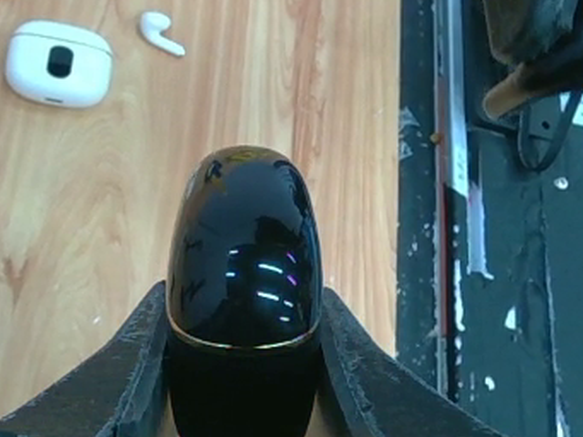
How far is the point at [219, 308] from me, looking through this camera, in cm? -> about 9.7 centimeters
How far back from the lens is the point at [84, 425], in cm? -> about 8.0 centimeters
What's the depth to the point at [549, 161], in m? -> about 0.475 meters
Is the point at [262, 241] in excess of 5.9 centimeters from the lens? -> yes
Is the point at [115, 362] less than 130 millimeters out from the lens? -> yes
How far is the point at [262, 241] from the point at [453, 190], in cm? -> about 37.6 centimeters
